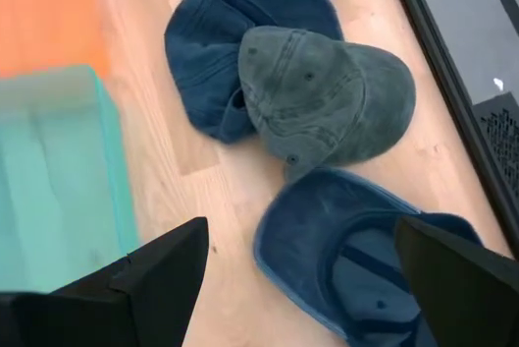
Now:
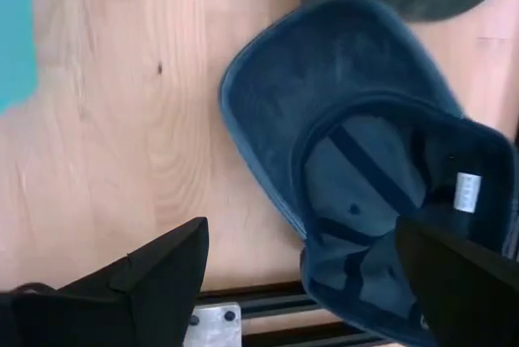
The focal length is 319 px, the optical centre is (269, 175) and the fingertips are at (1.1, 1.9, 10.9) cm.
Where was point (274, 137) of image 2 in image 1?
[300, 269]
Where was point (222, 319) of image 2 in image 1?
out of view
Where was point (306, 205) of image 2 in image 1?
[340, 312]
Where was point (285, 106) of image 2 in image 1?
[300, 244]
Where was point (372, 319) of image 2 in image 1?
out of view
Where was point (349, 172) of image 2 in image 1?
[367, 276]
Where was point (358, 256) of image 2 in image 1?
[408, 343]
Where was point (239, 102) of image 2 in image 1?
[268, 253]
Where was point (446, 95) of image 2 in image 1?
[400, 203]
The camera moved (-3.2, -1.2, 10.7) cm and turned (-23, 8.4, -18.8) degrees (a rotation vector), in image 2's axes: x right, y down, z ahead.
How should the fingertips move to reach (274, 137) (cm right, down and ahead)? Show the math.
Match in image 1: (300, 269)
Lens distortion: small
Without the rotation = (300, 269) rotated by (23, -8.4, 18.8) degrees = (243, 137)
Shift in x = 243 − 274 = -31 px
Pixels from centre = 243 − 269 = -26 px
Depth = (focal length × move right − pixels from centre × move ahead) ÷ shift = (319 × (-3.2) − (-26) × 10.7) ÷ (-31) = (-1020.8 − (-278.2)) ÷ (-31) = -742.6 ÷ (-31) = 24.0 cm
Right of the camera = (x − centre x) × depth ÷ focal length = (274 − 269) × 24.0 ÷ 319 = 0.4 cm
Down from the camera = (y − centre y) × depth ÷ focal length = (137 − 175) × 24.0 ÷ 319 = -2.9 cm
Offset = (right, down, depth) − fingertips = (0.4, -2.9, 24.0) − (1.1, 1.9, 10.9) = (-0.7, -4.8, 13.1) cm
Between the fingers? no
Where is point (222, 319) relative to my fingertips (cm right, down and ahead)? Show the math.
Match in image 1: out of view, so can't triangulate
Depth ≈ 27.4 cm
Right of the camera = (x − centre x) × depth ÷ focal length = (222 − 269) × 27.4 ÷ 319 = -4.0 cm
Down from the camera = (y − centre y) × depth ÷ focal length = (319 − 175) × 27.4 ÷ 319 = 12.4 cm
Offset = (right, down, depth) − fingertips = (-4.0, 12.4, 27.4) − (1.1, 1.9, 10.9) = (-5.1, 10.5, 16.5) cm
Between the fingers? no
